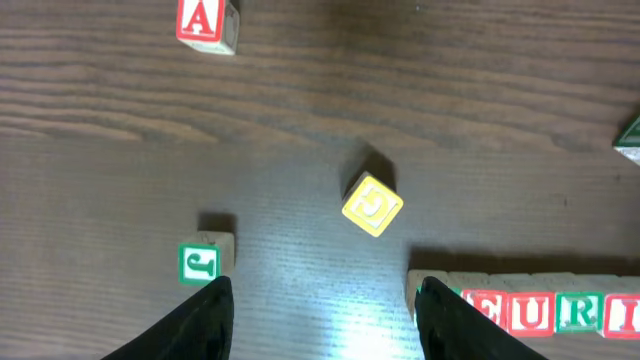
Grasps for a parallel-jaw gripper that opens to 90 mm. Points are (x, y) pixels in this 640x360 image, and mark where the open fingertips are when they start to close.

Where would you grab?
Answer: [[177, 218], [246, 287]]

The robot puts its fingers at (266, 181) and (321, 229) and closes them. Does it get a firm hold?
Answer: No

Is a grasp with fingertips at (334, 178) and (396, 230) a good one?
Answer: Yes

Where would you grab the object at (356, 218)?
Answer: [[339, 177], [399, 221]]

